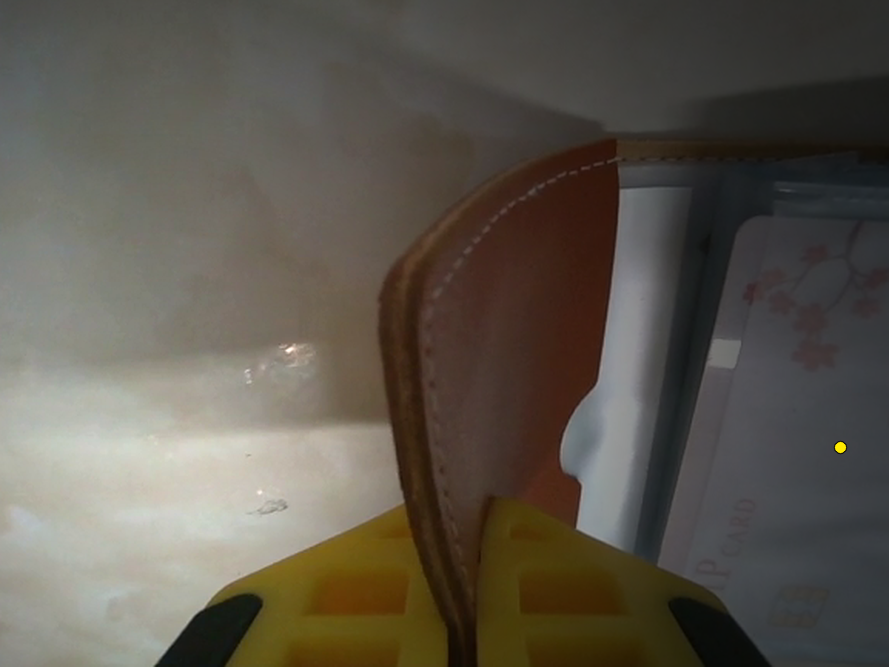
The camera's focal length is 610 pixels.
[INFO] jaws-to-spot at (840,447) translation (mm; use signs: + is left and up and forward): -61, +9, +10
